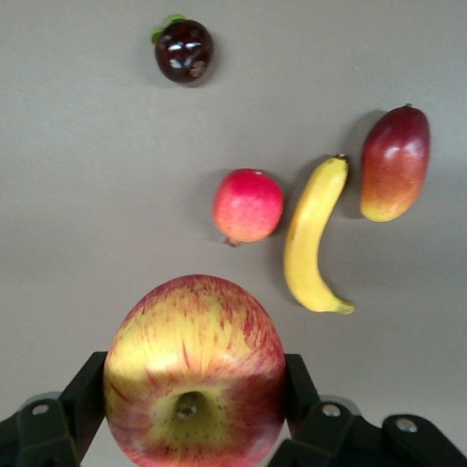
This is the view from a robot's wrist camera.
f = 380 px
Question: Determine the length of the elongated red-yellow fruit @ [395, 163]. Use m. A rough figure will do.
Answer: roughly 0.11 m

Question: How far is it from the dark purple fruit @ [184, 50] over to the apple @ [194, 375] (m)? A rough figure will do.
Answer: roughly 0.34 m

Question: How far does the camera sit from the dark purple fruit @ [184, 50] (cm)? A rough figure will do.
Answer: roughly 37 cm

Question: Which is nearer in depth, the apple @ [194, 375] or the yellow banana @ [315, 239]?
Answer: the apple

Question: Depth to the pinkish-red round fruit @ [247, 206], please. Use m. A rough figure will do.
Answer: roughly 0.38 m

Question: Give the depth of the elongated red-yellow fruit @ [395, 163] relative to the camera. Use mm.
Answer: roughly 382 mm

